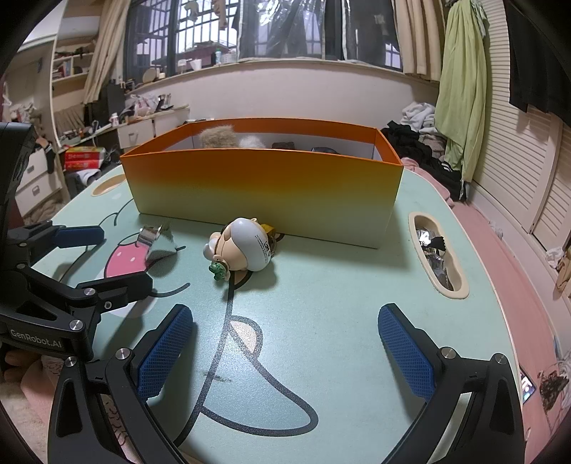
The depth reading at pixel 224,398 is 83 millimeters.
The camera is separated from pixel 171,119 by 1228 millimeters.
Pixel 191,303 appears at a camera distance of 126 millimeters.
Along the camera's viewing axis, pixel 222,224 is 180 millimeters out.
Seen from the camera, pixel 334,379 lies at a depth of 92 millimeters.
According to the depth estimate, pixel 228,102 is 1307 millimeters from the camera.
